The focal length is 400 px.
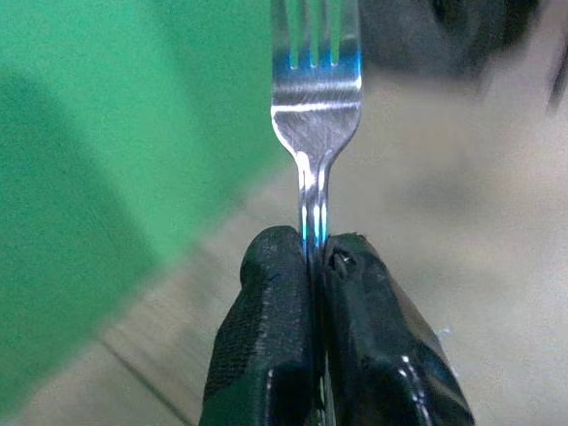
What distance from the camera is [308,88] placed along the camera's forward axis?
0.11 m

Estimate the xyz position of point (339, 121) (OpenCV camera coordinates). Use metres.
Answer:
(0.015, -0.025, 0.109)

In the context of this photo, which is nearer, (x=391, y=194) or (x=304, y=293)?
(x=304, y=293)

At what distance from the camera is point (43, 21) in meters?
0.23

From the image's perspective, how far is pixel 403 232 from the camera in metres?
0.30

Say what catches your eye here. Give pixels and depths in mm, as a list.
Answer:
- fork (315,89): 110 mm

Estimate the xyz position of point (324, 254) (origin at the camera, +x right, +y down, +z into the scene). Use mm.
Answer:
(9, 10, 92)

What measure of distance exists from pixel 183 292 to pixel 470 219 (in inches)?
8.88

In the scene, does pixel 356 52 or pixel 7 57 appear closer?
pixel 356 52

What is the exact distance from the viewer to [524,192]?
298 millimetres

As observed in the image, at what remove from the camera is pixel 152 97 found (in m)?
0.29

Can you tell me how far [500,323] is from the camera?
0.23 metres

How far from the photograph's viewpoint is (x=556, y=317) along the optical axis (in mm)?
229

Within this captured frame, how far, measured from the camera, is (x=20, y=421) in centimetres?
26.3

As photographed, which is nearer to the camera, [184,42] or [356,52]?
[356,52]

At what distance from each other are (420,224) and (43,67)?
10.82 inches

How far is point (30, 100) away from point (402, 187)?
0.899 feet
